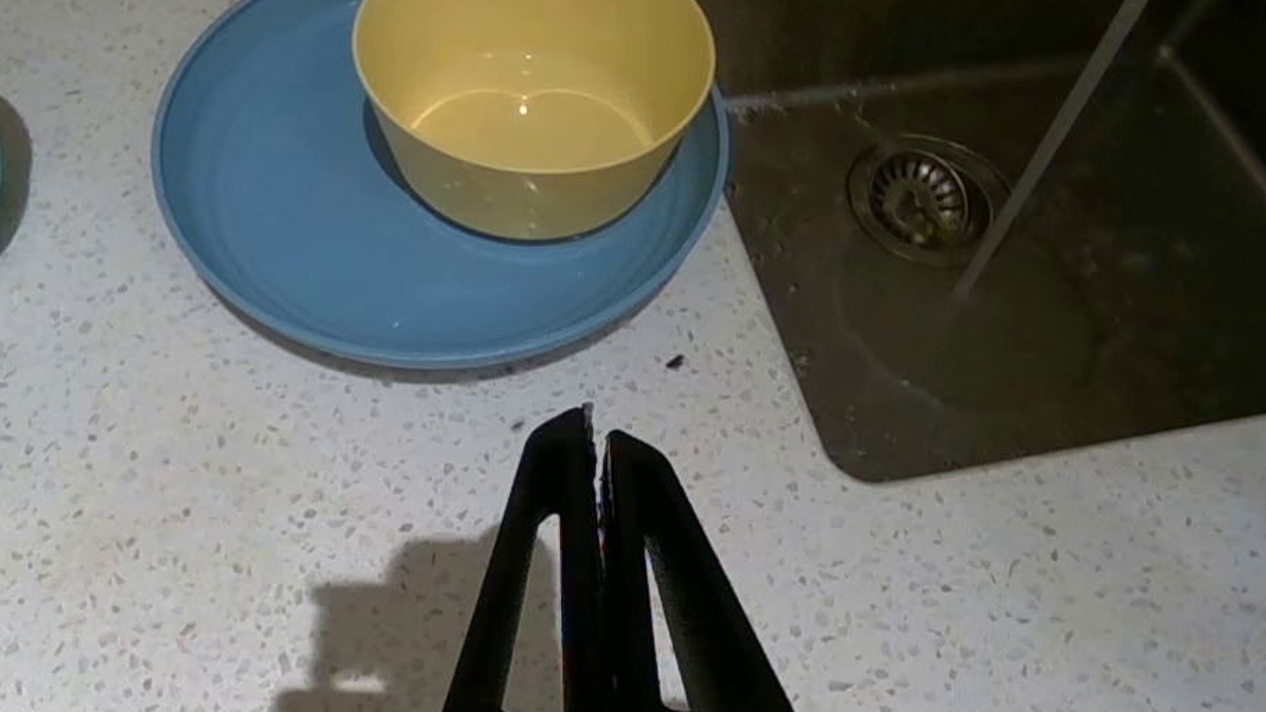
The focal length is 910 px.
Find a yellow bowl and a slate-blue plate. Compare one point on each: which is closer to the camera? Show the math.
Yellow bowl: pixel (538, 70), depth: about 34.8 cm
Slate-blue plate: pixel (403, 293), depth: about 30.9 cm
Compare the depths: 30.9 < 34.8
Closer to the camera: slate-blue plate
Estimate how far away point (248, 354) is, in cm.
30.1
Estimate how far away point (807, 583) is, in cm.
27.5
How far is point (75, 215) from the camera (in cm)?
32.4
